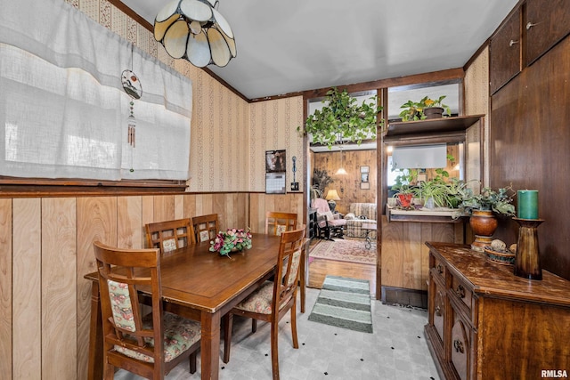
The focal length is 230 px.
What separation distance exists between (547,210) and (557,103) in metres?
0.62

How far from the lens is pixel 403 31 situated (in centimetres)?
201

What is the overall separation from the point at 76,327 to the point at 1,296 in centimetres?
47

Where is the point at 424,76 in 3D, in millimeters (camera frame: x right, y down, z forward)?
(1595, -1294, 2680)

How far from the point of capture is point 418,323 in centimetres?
231

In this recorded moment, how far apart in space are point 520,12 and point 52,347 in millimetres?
3758

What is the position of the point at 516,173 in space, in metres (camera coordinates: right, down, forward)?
(1.68, -0.12, 1.70)

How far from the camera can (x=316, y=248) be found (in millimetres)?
5039

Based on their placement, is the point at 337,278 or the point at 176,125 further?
the point at 337,278

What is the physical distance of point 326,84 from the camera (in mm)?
3010

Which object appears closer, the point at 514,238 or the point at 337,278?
the point at 514,238

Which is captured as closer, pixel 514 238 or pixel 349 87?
pixel 514 238

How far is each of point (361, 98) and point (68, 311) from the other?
384 centimetres

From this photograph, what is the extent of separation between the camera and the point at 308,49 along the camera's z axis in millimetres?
2279

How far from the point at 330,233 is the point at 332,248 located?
125cm

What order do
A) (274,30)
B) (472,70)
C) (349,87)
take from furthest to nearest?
(349,87), (472,70), (274,30)

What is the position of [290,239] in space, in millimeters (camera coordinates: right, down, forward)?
(39, 333, 1562)

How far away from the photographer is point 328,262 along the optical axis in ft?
13.5

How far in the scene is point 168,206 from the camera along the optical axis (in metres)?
2.14

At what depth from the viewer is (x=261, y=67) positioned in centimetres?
260

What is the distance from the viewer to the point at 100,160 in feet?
5.16

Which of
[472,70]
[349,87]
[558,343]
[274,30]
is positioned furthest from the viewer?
[349,87]

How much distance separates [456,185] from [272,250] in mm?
1904
